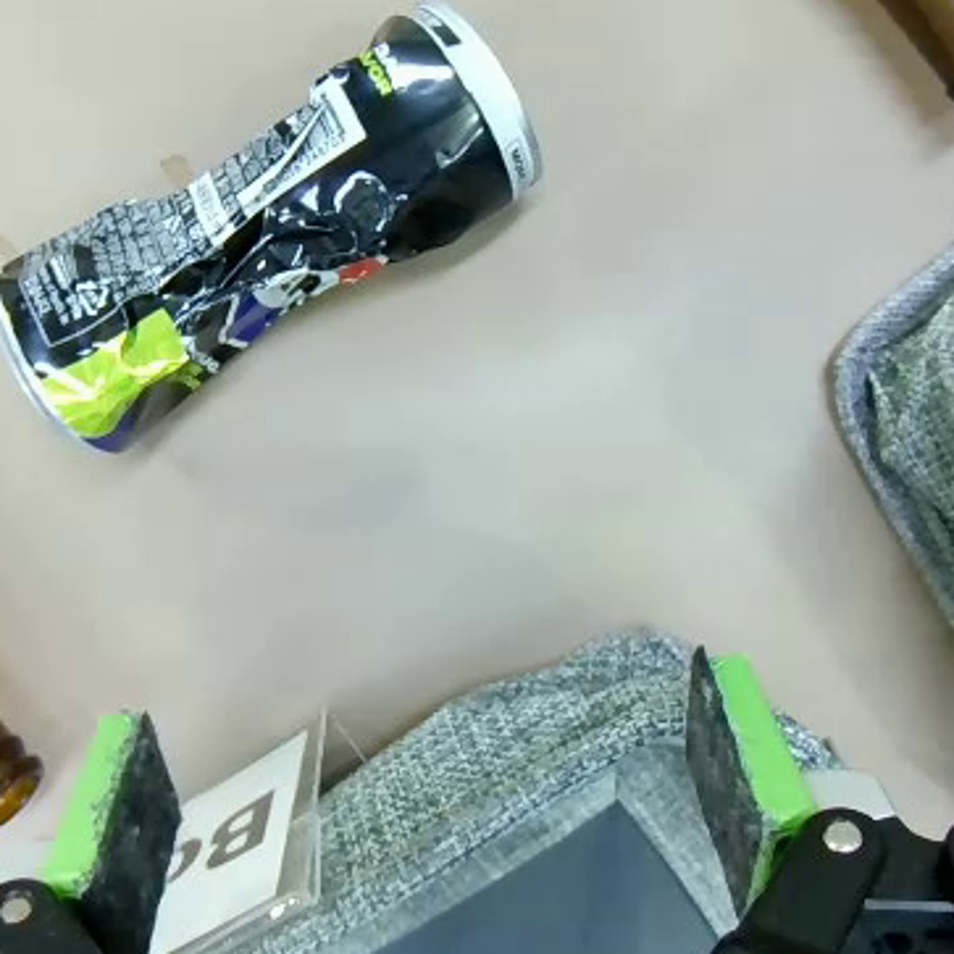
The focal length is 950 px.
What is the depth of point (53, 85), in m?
0.27
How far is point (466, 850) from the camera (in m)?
0.16
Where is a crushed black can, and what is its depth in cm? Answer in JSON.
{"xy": [411, 140], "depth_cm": 20.5}
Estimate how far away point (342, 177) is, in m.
0.21
